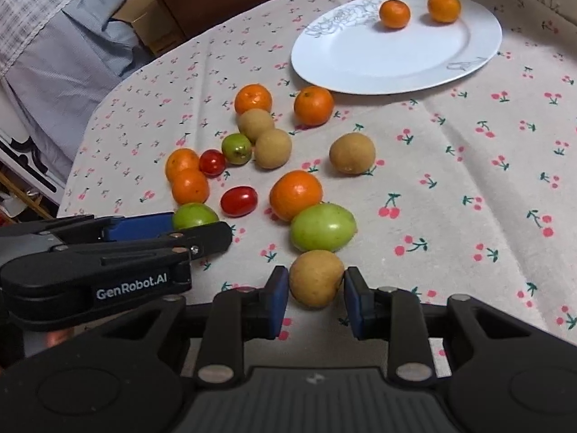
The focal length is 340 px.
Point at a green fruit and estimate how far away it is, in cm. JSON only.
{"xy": [324, 226], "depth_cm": 17.5}
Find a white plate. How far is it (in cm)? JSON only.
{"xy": [345, 51], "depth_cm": 30.4}
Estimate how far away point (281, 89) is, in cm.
30.4
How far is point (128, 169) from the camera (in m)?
0.321
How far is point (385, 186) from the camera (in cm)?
20.3
